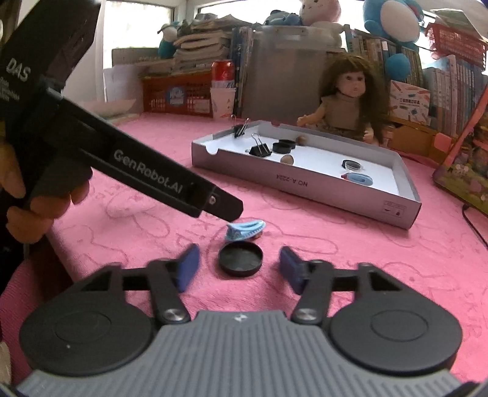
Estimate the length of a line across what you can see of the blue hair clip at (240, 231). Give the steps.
Real size ≈ 3.2 cm
Edge pixels: (226, 233), (263, 228)
Size in pixels = √((263 − 226)² + (233 − 228)²) = 37 px
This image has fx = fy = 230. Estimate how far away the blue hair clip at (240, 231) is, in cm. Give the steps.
Distance from the camera = focal length × real size ÷ size in pixels = 230 × 3.2 ÷ 37 = 19.9 cm
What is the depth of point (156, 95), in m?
0.782
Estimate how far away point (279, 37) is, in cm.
53.7
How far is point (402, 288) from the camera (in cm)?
6.2
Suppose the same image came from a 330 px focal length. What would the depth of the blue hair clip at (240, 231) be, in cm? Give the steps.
Distance from the camera = focal length × real size ÷ size in pixels = 330 × 3.2 ÷ 37 = 28.5 cm
